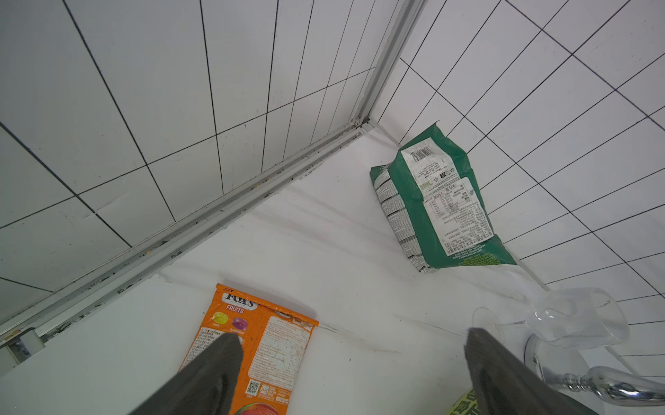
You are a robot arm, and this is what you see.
how far till the fingertips are even with the bag at (428, 192)
Use inches.
Answer:
11.3 inches
Which way to the bag at (428, 192) from the tool tip, left or right?
Answer:
right
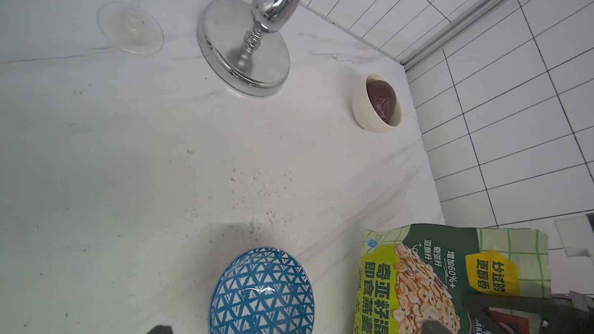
how far till the fingertips are even with the white bowl at (368, 120)
Use inches.
Answer:
16.6 inches
Which way to the bag at (426, 265) from the tool tip, left or right?
Answer:
right
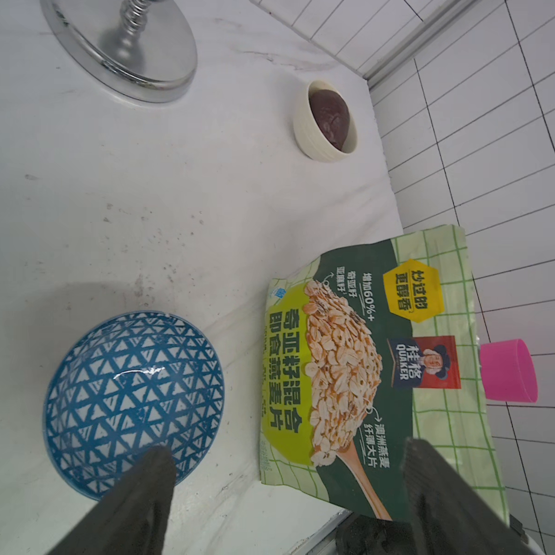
how far till the fingertips are even with the bag at (370, 371)
Use inches.
Answer:
5.3 inches
Which way to the white bowl at (312, 141) from the tool tip, left or right?
Answer:
right
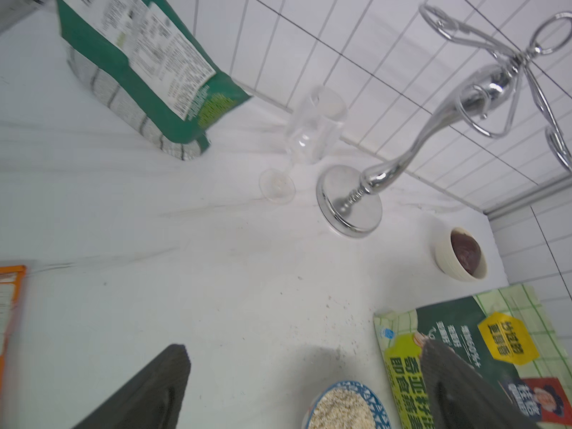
how far till the fingertips are even with the bag at (138, 60)
Use inches.
Answer:
10.7 inches
Which way to the bag at (138, 60) from the tool tip, left or right?
Answer:
left
